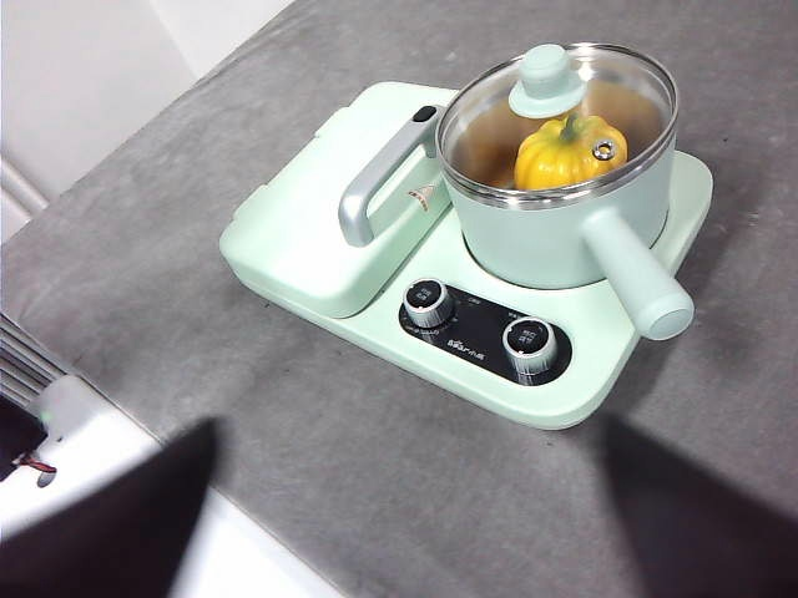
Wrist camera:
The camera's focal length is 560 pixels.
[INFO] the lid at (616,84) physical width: 0.099 m
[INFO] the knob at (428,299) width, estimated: 0.032 m
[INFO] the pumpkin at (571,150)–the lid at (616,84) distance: 0.051 m
